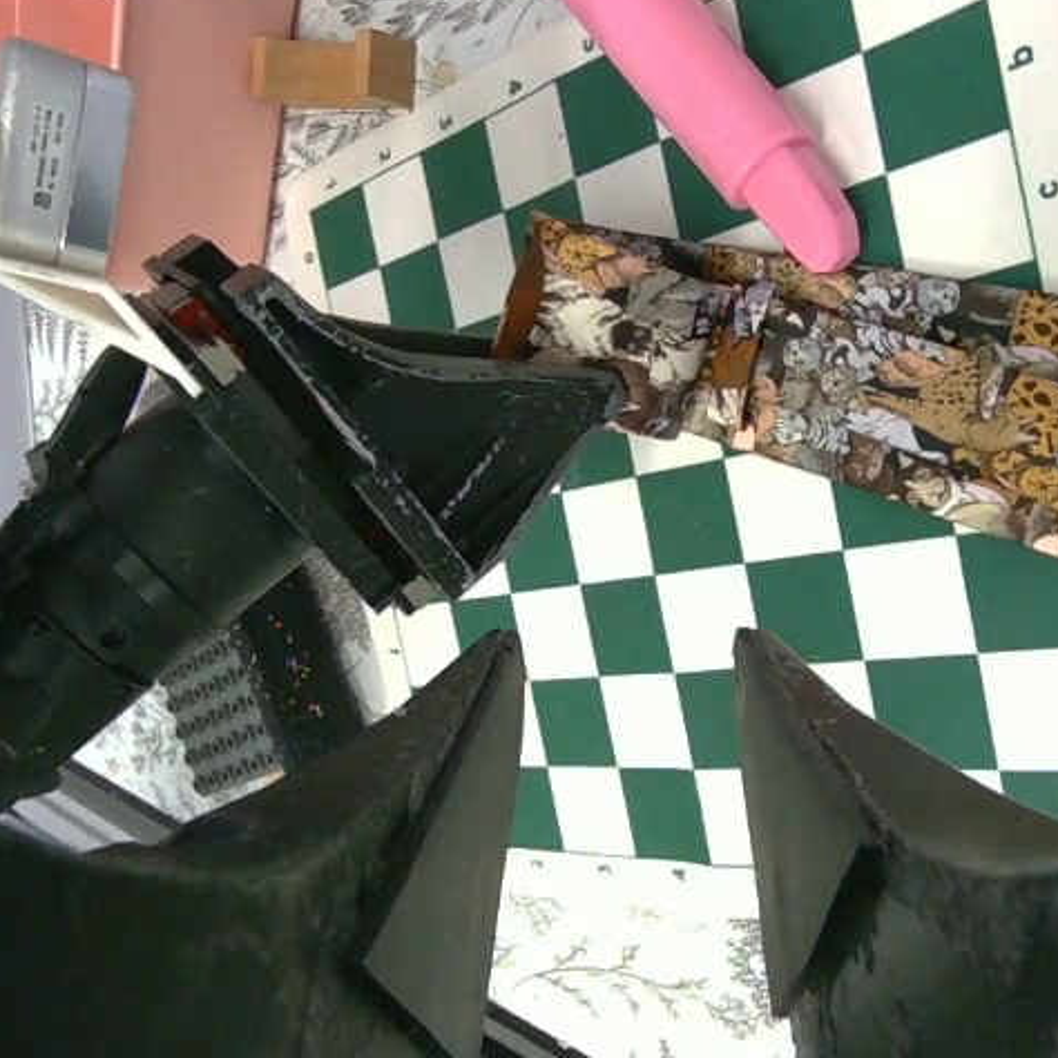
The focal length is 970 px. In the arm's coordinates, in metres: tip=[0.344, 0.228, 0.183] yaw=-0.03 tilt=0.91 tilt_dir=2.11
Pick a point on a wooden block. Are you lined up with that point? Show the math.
Wooden block: at (356, 74)
Where the gripper would land, going straight down: (958, 522)
Gap right in the picture ≈ -0.233 m
Gap up in the picture ≈ 0.162 m
Picture right, in the arm's axes = (cos(yaw), sin(yaw)) = (cos(-0.03), sin(-0.03)) = (1.000, -0.030)
Picture up, in the arm's axes = (-sin(yaw), cos(yaw)) = (0.030, 1.000)
Move = gap right × picture right + gap up × picture up = -0.233 × (1.000, -0.030) + 0.162 × (0.030, 1.000) = (-0.228, 0.169) m
New position = tip + move = (0.344, 0.228) + (-0.228, 0.169) = (0.116, 0.397) m
Length of the move = √((-0.228)² + 0.169²) = 0.284 m
Lined up (within 0.02 m)? 0.284 ≥ 0.02, so no
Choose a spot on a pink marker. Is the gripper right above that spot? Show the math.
Pink marker: at (684, 65)
Where the gripper would land, going straight down: (958, 522)
Gap right in the picture ≈ -0.078 m
Gap up in the picture ≈ 0.136 m
Picture right, in the arm's axes = (cos(yaw), sin(yaw)) = (cos(-0.03), sin(-0.03)) = (1.000, -0.030)
Picture up, in the arm's axes = (-sin(yaw), cos(yaw)) = (0.030, 1.000)
Move = gap right × picture right + gap up × picture up = -0.078 × (1.000, -0.030) + 0.136 × (0.030, 1.000) = (-0.074, 0.138) m
New position = tip + move = (0.344, 0.228) + (-0.074, 0.138) = (0.270, 0.366) m
Length of the move = √((-0.074)² + 0.138²) = 0.157 m
Lined up (within 0.02 m)? 0.157 ≥ 0.02, so no
